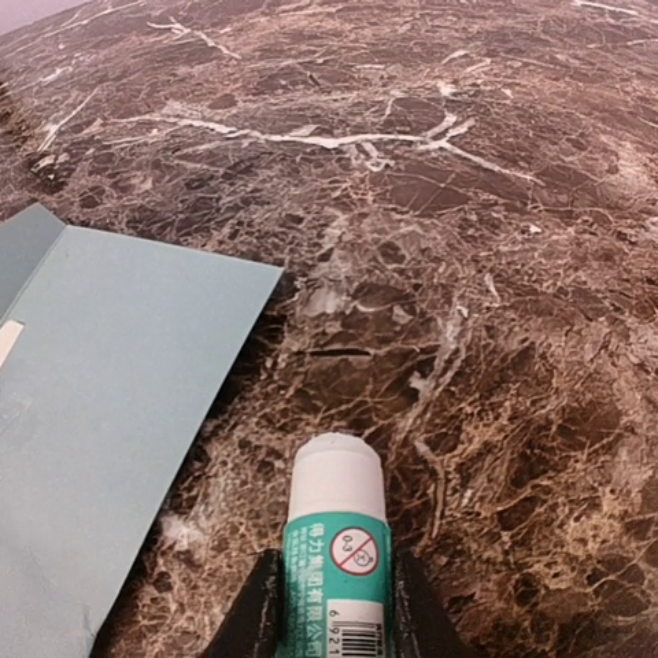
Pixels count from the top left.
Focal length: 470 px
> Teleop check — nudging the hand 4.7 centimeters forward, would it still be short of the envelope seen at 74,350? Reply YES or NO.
YES
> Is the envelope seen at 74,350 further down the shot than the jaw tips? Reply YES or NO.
NO
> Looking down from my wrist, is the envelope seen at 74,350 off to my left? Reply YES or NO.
YES
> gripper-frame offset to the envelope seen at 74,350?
left by 87 millimeters, up by 20 millimeters, forward by 62 millimeters
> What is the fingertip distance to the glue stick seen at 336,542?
approx 15 millimeters
